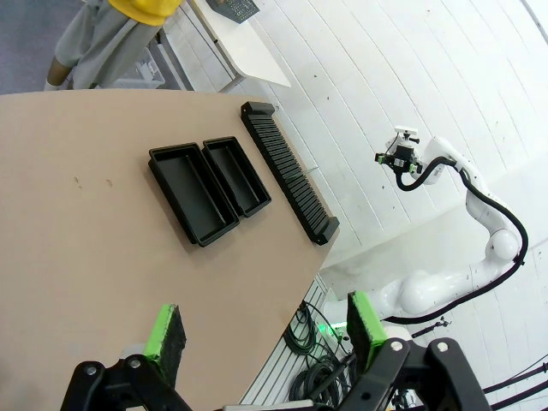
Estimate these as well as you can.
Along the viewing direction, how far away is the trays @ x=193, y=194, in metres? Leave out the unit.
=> 0.58
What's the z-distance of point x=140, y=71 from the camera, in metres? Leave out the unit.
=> 1.93
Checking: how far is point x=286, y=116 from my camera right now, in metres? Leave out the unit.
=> 2.12
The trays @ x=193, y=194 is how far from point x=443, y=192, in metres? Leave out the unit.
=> 1.75
